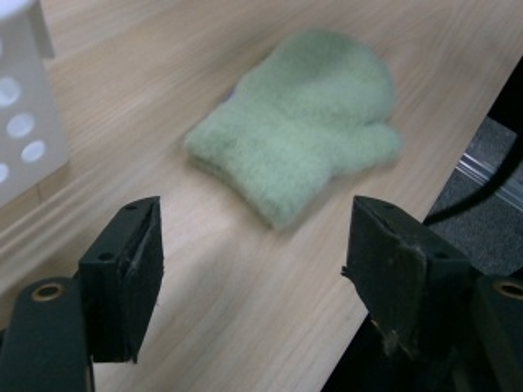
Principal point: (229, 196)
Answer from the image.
Question: Express the location of the plain green mitten relative to the camera as a 3D vector in m, with the axes being x right, y down, z forward.
Answer: (0.032, -0.031, 0.167)

